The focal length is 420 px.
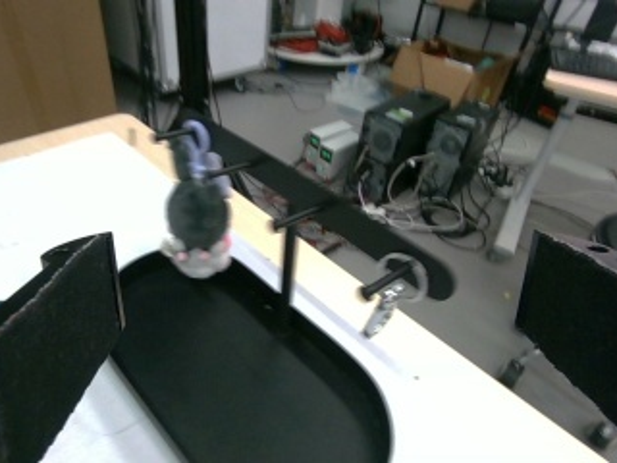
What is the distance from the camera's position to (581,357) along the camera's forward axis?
0.269ft

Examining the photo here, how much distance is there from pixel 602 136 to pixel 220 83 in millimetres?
1965

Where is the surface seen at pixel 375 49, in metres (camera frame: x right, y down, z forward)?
(0.433, -1.207, 2.812)

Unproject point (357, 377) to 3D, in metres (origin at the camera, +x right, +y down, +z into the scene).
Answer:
(0.041, 0.125, 0.364)

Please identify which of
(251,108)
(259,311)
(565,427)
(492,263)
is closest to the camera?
(259,311)

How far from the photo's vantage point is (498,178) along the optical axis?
1.89 metres

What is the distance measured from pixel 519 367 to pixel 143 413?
3.611ft

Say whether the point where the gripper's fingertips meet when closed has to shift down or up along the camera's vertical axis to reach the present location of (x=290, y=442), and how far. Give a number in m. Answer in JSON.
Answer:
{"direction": "down", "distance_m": 0.158}

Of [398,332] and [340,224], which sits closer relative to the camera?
[340,224]

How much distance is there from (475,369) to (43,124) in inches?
80.26

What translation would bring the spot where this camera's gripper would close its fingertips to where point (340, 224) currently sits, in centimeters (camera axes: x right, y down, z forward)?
(1.9, -1.2, 14.3)

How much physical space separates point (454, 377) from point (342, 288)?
5.50 inches

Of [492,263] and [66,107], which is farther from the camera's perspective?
[66,107]

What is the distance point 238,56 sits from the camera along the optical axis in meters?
2.40

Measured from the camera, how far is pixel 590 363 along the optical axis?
8.0 cm

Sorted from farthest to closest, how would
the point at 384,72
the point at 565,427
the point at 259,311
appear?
the point at 384,72 → the point at 565,427 → the point at 259,311

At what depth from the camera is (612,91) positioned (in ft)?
3.55

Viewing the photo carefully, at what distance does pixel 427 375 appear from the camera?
1.353ft

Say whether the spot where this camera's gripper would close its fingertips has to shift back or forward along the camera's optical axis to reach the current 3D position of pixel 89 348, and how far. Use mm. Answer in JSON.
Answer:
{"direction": "back", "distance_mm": 37}

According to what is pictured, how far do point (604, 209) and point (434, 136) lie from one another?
85.3 cm

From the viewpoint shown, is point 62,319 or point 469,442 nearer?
point 62,319

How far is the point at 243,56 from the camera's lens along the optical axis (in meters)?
2.43

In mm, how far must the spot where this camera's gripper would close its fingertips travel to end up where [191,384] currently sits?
287

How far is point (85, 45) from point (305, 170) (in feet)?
3.70

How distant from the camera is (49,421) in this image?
0.06 m

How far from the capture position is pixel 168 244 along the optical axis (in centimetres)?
39.1

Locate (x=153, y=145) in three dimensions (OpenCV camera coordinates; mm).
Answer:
(-262, -145, 684)
